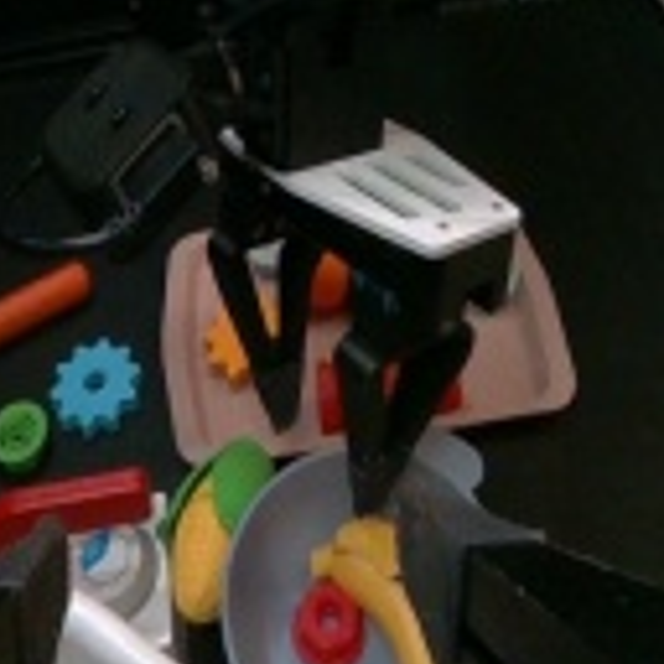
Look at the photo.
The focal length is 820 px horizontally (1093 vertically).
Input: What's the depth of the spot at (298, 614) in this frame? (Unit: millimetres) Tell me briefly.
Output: It's roughly 370 mm from the lens.
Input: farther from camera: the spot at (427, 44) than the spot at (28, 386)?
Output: yes
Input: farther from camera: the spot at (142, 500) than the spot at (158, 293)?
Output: no
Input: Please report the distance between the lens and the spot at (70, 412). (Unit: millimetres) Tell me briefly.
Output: Roughly 439 mm from the viewpoint.
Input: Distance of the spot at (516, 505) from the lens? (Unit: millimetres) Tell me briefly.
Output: Its depth is about 418 mm.
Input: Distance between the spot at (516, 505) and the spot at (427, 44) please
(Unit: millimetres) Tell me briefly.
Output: Estimated: 326 mm.
